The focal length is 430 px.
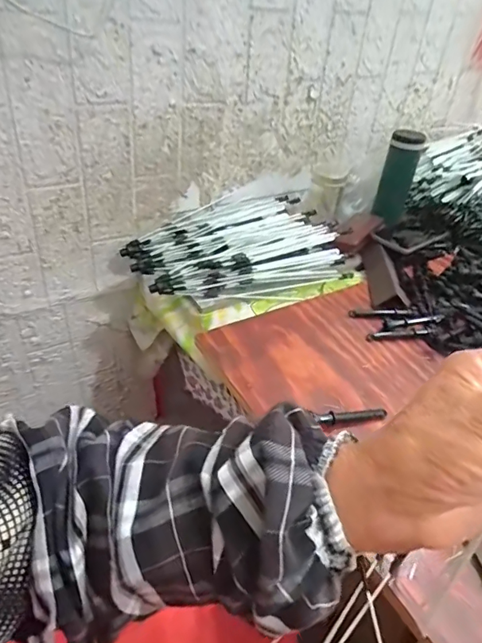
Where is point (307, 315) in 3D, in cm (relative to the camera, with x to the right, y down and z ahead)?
(9.6, -0.9, 62.1)

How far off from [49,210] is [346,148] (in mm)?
559

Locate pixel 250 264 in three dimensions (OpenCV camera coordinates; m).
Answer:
(0.015, -0.088, 0.672)

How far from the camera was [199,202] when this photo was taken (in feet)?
2.461

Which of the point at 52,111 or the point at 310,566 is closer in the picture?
the point at 310,566

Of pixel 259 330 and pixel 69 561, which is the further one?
pixel 259 330

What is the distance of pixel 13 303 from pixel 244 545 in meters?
0.602

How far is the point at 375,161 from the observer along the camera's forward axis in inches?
35.01

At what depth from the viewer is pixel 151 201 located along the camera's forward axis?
70.8 centimetres

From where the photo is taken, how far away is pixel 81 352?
0.808m

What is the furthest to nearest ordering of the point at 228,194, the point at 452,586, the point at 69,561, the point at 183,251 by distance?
the point at 228,194
the point at 183,251
the point at 452,586
the point at 69,561

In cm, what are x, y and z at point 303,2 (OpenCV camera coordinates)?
(9.2, -46.9, 64.0)

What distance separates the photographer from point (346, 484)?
0.202 metres

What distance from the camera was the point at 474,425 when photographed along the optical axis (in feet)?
0.599

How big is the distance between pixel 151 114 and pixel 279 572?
0.613 metres

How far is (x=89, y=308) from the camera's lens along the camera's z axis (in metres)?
0.756

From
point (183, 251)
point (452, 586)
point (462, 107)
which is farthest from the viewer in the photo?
point (462, 107)

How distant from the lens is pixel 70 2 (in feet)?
1.615

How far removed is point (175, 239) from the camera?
2.307 ft

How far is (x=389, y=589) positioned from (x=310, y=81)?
720mm

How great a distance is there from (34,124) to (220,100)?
265mm

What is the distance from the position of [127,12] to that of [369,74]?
1.439 feet

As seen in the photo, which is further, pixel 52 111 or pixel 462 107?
pixel 462 107
